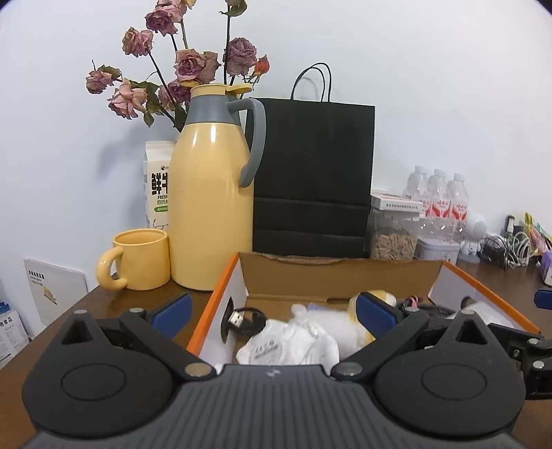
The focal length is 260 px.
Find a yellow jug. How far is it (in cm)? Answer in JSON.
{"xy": [213, 169], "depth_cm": 34.0}
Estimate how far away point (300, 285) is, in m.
0.359
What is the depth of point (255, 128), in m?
0.320
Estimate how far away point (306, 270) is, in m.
0.352
